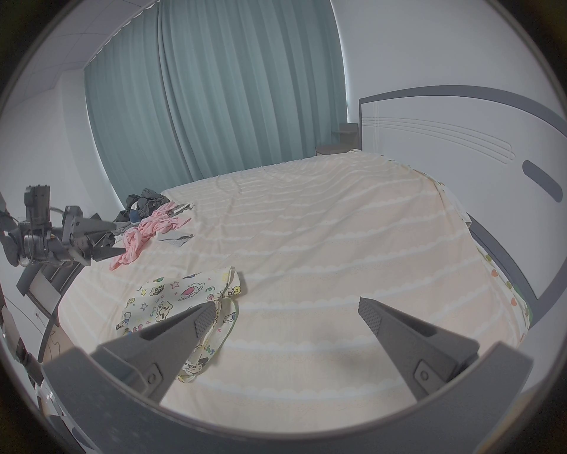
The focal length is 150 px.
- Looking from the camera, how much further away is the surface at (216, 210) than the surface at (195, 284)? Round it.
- About 15 inches
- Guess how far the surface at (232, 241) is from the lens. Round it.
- About 19 inches
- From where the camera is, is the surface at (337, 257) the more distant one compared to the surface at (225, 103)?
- No
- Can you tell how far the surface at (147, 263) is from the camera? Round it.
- About 18 inches
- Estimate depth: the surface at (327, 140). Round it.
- About 58 inches
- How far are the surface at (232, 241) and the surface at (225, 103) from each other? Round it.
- About 56 inches
